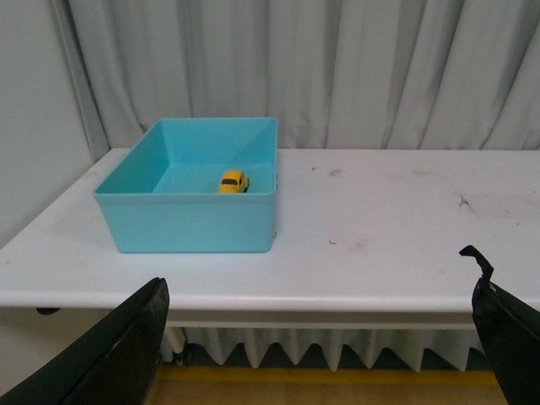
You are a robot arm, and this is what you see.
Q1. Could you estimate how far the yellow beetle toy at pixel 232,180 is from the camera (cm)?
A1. 63.9 centimetres

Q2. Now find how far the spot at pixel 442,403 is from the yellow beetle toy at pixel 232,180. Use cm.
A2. 82.4 centimetres

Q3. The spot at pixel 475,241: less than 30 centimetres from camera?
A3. no

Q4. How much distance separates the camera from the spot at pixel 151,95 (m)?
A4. 0.752 metres

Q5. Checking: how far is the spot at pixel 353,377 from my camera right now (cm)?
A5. 101.1 centimetres

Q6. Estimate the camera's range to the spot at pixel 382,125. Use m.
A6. 0.744 metres

